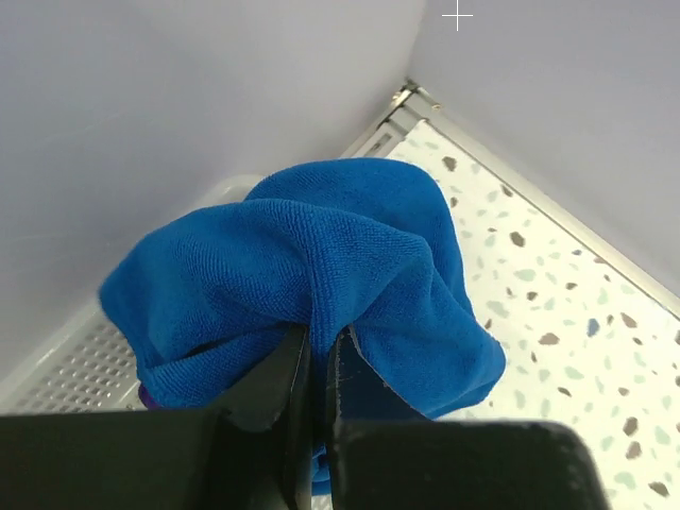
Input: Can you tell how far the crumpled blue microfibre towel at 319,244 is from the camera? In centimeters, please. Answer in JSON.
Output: {"value_cm": 11.9}
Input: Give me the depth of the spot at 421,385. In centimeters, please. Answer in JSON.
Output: {"value_cm": 15.3}
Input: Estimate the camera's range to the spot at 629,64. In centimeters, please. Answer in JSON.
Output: {"value_cm": 33.3}
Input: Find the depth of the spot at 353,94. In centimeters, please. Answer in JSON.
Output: {"value_cm": 44.0}
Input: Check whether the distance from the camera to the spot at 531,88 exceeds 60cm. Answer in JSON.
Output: {"value": false}
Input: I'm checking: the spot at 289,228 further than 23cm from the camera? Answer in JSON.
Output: {"value": false}
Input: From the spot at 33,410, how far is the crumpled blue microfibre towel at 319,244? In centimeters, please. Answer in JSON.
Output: {"value_cm": 32.5}
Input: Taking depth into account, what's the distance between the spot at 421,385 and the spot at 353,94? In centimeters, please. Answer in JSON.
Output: {"value_cm": 36.3}
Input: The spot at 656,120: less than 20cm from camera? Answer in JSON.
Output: {"value": false}
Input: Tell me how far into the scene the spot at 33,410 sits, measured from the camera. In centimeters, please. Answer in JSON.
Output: {"value_cm": 31.3}
